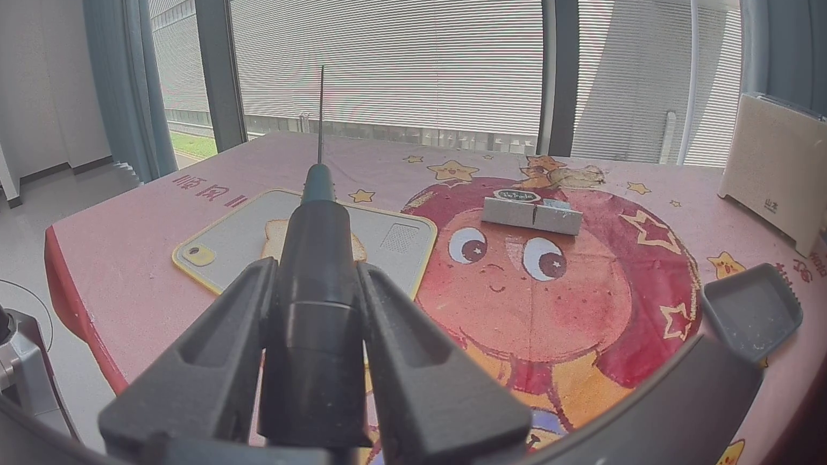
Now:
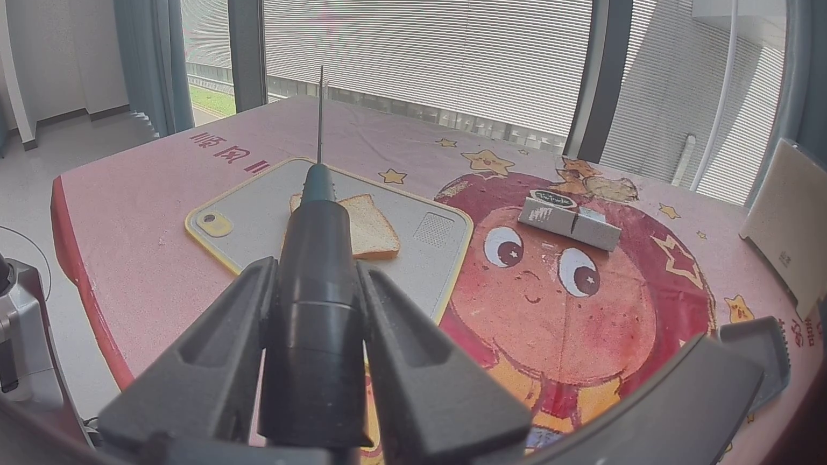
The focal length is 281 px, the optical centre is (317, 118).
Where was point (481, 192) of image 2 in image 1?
[446, 200]
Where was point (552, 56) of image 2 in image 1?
[511, 63]
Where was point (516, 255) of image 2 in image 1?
[480, 251]
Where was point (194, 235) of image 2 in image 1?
[181, 267]
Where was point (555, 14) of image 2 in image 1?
[508, 23]
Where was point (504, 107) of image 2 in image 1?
[480, 118]
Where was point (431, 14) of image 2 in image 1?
[393, 40]
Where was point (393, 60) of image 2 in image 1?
[363, 87]
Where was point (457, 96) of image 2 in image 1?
[435, 114]
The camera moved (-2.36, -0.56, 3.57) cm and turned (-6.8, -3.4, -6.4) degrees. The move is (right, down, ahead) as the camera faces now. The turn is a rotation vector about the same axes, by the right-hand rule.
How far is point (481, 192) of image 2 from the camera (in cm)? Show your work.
Same point in image 1: (446, 200)
Lens distortion: too large to triangulate
Depth by eye ≈ 32.3 cm
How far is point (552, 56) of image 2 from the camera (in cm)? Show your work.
Same point in image 1: (511, 63)
Lens distortion: too large to triangulate
Depth by eye ≈ 66.7 cm
